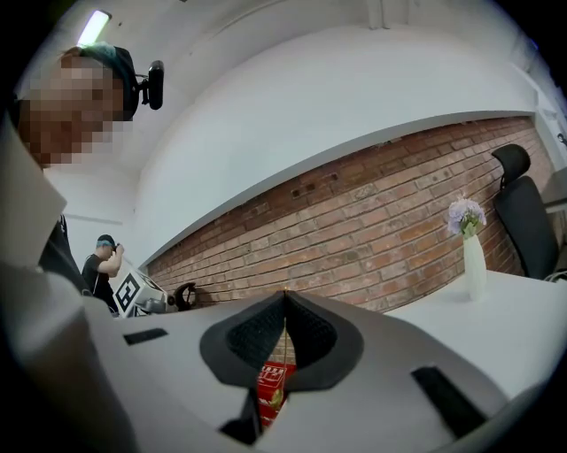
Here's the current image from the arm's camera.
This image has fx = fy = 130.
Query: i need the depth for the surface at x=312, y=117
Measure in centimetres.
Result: It's roughly 49.7 cm from the lens.
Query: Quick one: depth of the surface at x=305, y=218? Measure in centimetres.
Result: About 61.1 cm.
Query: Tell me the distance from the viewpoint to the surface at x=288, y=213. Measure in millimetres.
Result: That's 646 mm.
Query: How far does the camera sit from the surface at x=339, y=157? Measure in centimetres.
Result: Approximately 57.5 cm.
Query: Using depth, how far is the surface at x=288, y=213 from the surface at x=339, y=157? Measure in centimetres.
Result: Around 36.9 cm.
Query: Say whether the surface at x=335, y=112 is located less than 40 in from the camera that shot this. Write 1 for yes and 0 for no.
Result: 1
